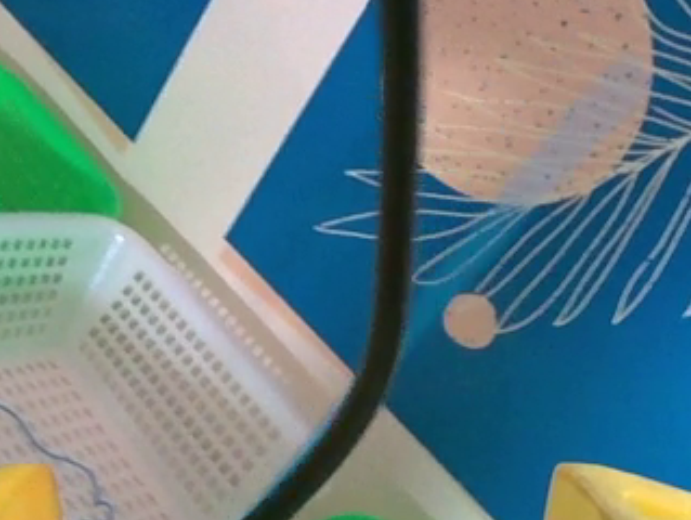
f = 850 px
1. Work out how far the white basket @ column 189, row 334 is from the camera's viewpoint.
593 mm from the camera.
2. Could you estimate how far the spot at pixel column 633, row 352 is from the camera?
The camera is 497 mm from the spot at pixel column 633, row 352.
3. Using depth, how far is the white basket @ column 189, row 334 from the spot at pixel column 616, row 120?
My estimate is 311 mm.
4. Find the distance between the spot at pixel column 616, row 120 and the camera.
Close to 493 mm.
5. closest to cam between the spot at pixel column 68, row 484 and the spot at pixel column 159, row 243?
It's the spot at pixel column 68, row 484.
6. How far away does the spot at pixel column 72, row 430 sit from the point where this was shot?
Depth: 575 mm.
